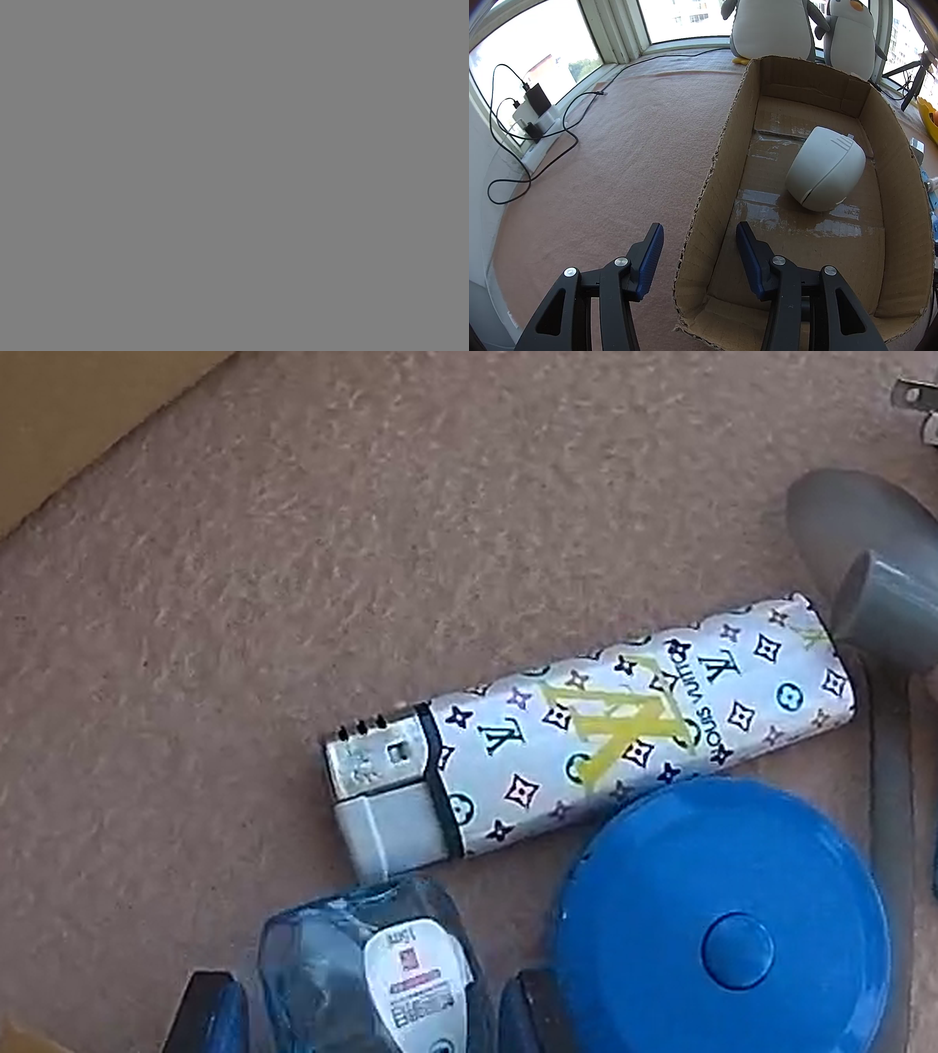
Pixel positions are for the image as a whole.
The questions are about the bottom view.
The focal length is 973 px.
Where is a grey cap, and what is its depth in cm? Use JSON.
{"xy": [899, 616], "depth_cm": 12.9}
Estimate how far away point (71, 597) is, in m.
0.153
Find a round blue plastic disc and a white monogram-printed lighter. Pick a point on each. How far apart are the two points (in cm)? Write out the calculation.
Round blue plastic disc: pixel (728, 972), depth ≈ 11.9 cm
White monogram-printed lighter: pixel (619, 729), depth ≈ 13.4 cm
Gap in the image plane ≈ 3.4 cm
Depth gap = 13.4 - 11.9 = 1.5 cm
Total distance = √(gap in the image plane² + depth gap²) = √(3.4² + 1.5²) = 3.7 cm
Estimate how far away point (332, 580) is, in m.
0.153
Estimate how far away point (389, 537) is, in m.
0.156
